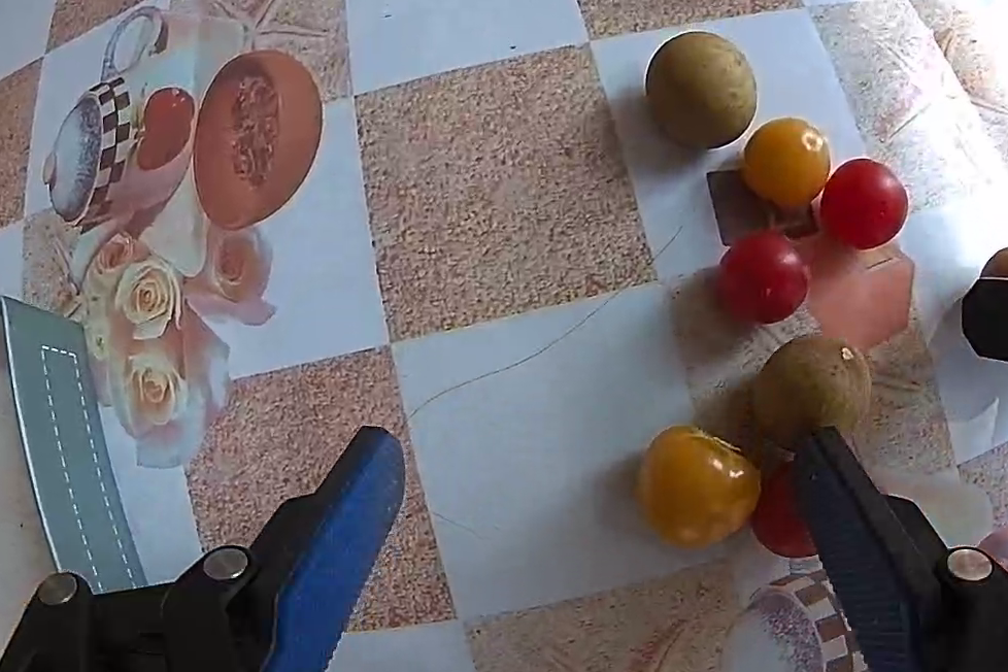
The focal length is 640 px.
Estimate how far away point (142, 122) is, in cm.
15.1
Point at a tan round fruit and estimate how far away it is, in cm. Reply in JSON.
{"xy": [703, 86], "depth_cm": 13.4}
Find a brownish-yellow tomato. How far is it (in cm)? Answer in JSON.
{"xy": [697, 486], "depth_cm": 11.6}
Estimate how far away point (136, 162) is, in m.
0.148
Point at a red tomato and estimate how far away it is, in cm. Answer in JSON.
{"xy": [863, 202], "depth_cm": 13.5}
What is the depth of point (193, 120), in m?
0.152
